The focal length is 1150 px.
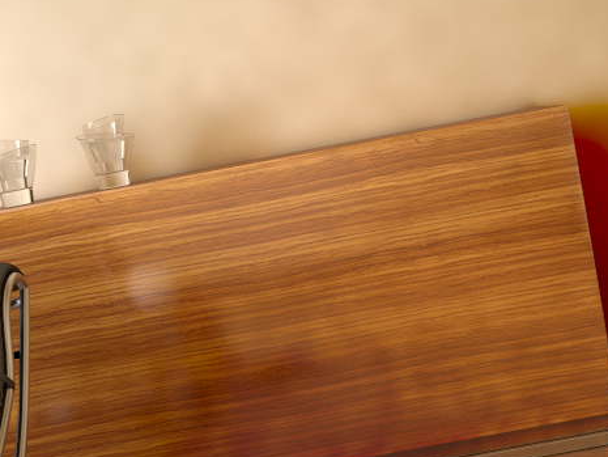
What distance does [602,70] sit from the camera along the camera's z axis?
3344 millimetres

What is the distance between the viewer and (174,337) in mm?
3026

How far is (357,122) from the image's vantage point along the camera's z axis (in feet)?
11.1

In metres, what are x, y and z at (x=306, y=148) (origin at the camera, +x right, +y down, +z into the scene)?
(0.01, -0.24, 3.40)

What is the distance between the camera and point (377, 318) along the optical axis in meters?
3.00

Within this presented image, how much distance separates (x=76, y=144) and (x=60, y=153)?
0.05 meters

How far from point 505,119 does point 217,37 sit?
0.93 metres

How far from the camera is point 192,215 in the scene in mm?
2992

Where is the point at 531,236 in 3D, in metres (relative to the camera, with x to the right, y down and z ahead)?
(0.59, 0.02, 2.96)

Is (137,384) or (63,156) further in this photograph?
(63,156)

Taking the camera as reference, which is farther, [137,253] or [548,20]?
[548,20]

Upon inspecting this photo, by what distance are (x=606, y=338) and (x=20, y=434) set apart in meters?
1.48

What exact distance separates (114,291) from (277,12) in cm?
96

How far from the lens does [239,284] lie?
9.86 ft

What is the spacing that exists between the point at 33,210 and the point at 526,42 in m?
1.47

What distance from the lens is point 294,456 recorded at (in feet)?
9.99

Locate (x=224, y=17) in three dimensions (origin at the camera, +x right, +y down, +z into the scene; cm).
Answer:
(-23, -62, 338)

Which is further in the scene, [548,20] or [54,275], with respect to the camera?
[548,20]

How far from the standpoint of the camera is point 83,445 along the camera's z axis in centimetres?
306

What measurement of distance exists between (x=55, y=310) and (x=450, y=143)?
1.11m

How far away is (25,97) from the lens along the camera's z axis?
135 inches
